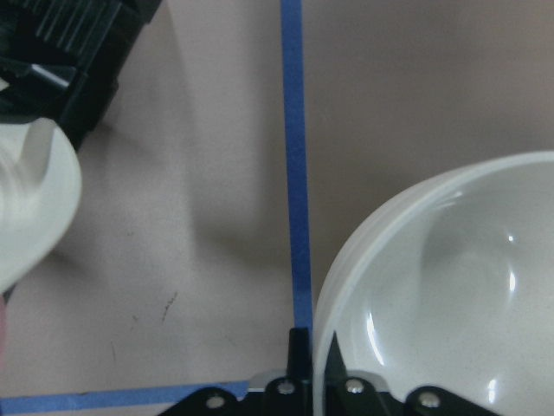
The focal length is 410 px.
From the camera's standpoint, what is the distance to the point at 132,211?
0.21 meters

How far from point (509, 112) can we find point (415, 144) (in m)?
0.05

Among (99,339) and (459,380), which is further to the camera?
(99,339)

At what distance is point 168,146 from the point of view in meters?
0.20

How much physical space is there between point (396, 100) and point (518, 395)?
0.497 ft

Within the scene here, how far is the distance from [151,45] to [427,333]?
0.19 metres

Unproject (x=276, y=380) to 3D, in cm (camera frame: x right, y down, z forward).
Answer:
(-0.2, 5.2, 12.2)

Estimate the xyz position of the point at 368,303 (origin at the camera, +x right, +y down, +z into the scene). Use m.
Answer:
(0.040, 0.046, 0.192)

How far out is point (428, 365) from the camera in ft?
0.64

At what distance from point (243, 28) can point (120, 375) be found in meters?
0.19

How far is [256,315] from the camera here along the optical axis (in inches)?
8.72

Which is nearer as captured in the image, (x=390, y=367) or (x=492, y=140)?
(x=390, y=367)

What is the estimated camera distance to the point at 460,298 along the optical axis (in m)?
0.20

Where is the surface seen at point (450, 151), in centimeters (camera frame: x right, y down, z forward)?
(8.6, -2.9, 21.0)

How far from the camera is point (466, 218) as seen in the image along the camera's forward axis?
189mm

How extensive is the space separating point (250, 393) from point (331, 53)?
6.04 inches

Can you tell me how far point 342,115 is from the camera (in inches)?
7.92

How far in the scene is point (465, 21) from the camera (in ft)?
0.64

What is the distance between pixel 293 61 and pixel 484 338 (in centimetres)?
16.4

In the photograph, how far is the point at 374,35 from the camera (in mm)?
195
